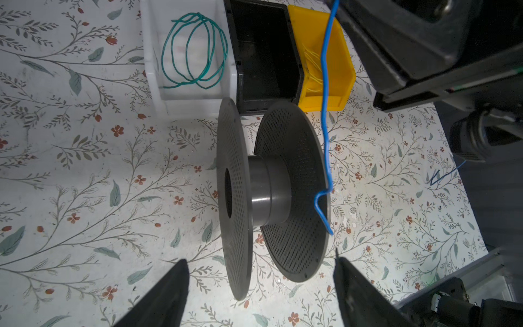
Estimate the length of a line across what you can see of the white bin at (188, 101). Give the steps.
Physical size ≈ 12.2 cm
Edge pixels: (144, 61), (233, 54)
Apparent size = sqrt((233 - 144)^2 + (61 - 54)^2) = 89 px
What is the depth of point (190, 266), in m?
0.275
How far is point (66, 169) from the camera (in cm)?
25.2
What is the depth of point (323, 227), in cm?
14.4
